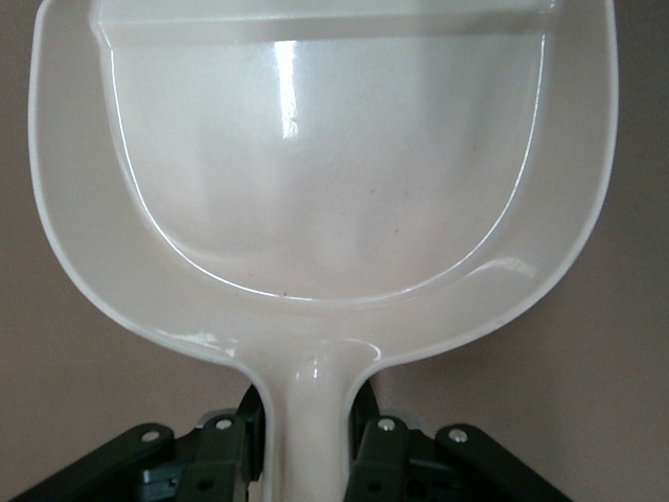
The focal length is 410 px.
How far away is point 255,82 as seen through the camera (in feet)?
0.652

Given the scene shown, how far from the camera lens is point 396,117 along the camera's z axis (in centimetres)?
19.6

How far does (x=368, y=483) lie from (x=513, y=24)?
205mm

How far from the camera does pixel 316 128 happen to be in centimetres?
19.8

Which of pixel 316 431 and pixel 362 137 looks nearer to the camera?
pixel 316 431

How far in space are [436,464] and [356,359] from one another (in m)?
0.048

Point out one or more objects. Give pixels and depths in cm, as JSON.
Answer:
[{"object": "beige dustpan", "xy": [335, 188], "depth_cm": 19.8}]

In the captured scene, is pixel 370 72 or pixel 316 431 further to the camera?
pixel 370 72

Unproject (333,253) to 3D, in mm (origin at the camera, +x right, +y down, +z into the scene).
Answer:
(-2, -1, 198)

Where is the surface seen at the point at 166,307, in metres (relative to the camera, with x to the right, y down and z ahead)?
(-0.070, 0.021, 0.164)

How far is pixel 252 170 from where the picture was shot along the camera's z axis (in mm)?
200

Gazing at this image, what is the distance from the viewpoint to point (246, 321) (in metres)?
0.175

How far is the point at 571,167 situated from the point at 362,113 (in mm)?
99

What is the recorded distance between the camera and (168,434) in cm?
11.1

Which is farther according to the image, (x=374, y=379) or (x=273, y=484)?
(x=374, y=379)

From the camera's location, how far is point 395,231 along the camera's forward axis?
7.73 inches

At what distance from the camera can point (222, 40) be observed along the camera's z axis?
19.8 centimetres

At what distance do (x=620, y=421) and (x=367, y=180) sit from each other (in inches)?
6.86
